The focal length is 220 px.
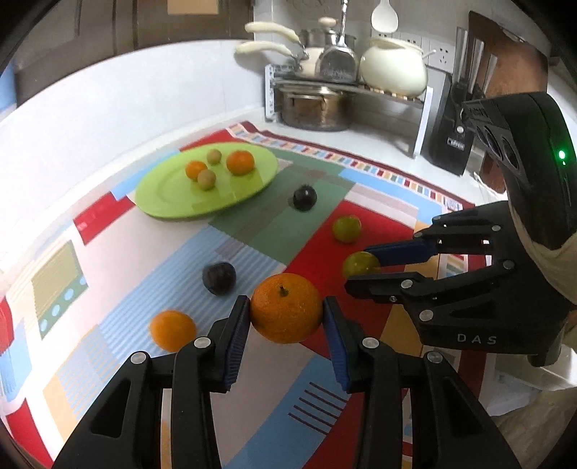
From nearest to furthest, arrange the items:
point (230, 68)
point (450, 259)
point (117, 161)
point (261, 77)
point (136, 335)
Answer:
point (136, 335), point (450, 259), point (117, 161), point (230, 68), point (261, 77)

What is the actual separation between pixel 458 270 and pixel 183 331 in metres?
0.272

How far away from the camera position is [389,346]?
7.1 centimetres

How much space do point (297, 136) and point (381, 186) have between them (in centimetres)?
24.3

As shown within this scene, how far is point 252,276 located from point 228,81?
463 mm

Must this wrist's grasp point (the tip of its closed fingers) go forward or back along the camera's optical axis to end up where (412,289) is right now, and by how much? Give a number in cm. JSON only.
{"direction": "back", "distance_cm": 2.6}

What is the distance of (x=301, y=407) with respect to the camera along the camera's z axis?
0.382ft

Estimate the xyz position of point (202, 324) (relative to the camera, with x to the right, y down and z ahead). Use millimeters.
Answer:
(-66, 63, 158)

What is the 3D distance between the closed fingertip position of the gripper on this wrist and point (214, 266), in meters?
0.072

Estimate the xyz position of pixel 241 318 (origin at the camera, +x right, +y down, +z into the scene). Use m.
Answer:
(-0.020, 0.034, 0.096)

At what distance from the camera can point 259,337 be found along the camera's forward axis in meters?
0.153

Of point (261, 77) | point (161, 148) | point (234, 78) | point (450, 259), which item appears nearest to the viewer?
point (450, 259)

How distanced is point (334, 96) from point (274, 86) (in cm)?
16.3

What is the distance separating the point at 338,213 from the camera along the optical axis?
0.834 feet

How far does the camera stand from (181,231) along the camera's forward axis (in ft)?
0.767

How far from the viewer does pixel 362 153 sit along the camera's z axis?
0.392 metres

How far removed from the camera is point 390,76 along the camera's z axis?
0.308 m

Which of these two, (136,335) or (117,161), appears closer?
(136,335)

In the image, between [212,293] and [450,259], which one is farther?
[450,259]

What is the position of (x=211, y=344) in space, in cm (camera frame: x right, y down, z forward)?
(-2.8, 3.8, 7.4)

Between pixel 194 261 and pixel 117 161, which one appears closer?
pixel 194 261

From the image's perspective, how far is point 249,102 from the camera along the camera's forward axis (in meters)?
0.483

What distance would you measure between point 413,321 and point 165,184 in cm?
35.1

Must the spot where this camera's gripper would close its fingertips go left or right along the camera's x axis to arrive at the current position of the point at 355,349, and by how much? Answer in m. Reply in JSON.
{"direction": "right", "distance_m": 0.026}

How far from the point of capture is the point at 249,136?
1.442 feet

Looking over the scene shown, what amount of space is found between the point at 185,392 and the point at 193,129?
465 millimetres

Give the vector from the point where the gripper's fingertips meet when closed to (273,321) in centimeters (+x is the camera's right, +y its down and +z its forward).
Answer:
(-0.6, 0.2, -2.8)
